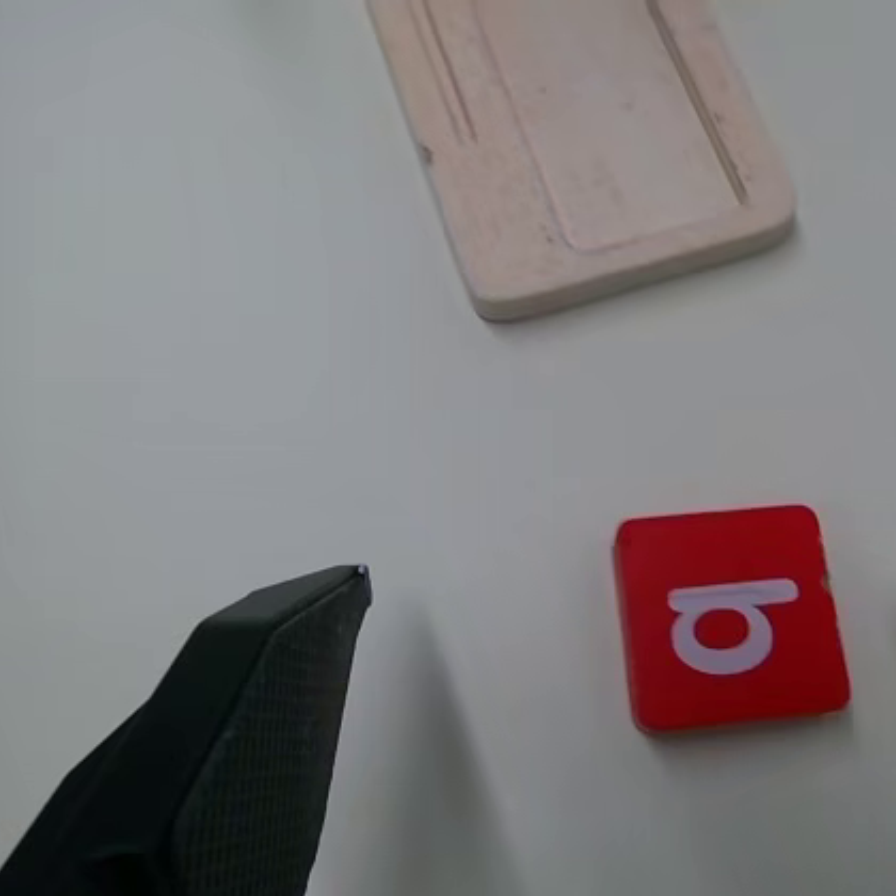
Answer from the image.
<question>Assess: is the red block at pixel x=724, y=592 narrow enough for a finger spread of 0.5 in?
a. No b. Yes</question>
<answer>a. No</answer>
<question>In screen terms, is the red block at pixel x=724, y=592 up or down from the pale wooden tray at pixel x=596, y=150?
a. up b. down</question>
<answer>b. down</answer>
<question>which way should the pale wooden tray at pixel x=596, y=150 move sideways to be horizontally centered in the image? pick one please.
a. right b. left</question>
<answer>b. left</answer>
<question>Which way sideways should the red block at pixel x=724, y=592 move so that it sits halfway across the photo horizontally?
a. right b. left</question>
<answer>b. left</answer>
